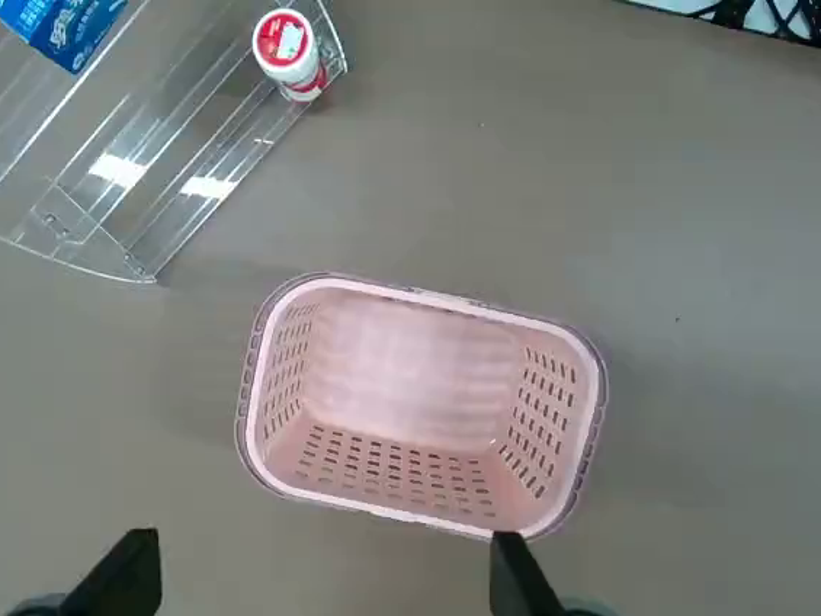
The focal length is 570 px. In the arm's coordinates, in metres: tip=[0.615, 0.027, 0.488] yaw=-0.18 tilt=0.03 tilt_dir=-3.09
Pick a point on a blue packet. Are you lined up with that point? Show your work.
Blue packet: pixel (51, 22)
Spot straight below the gripper: (369, 344)
Error right in the picture ~ -0.204 m
Error up in the picture ~ 0.241 m
Picture right, in the arm's axes = (cos(yaw), sin(yaw)) = (cos(-0.18), sin(-0.18)) = (0.984, -0.179)
Picture up, in the arm's axes = (-sin(yaw), cos(yaw)) = (0.179, 0.984)
Move = error right * picture right + error up * picture up = -0.204 * (0.984, -0.179) + 0.241 * (0.179, 0.984) = (-0.158, 0.274) m
Goal = tip + move = (0.615, 0.027) + (-0.158, 0.274) = (0.457, 0.301) m
Length of the move = sqrt((-0.158)**2 + 0.274**2) = 0.316 m
Lined up (within 0.02 m)? 0.316 >= 0.02, so no
